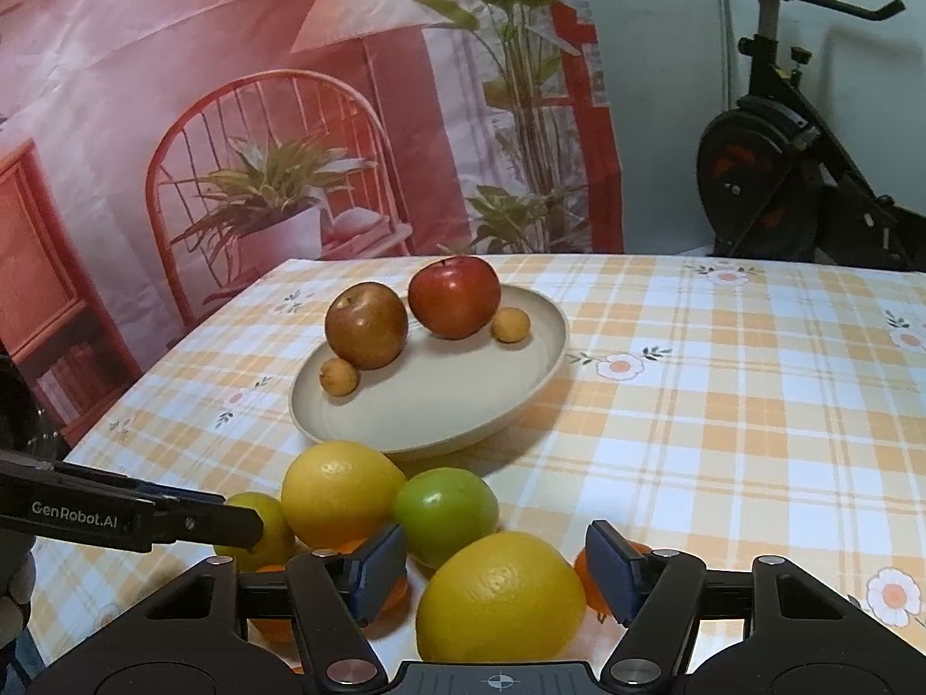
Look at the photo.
A person stands across from the camera looking straight at it. To that person, is the large yellow citrus at (508,599) on the right or left side of the exercise bike at (784,191)?
Right
If you push the exercise bike at (784,191) toward the centre of the photo, on which side of it are you, right or left?
Right
Calling sorted(objects, key=lambda o: o.y) on pixel coordinates with y pointing down, which is first, the exercise bike at (784,191) or the large yellow citrus at (508,599)?
The exercise bike
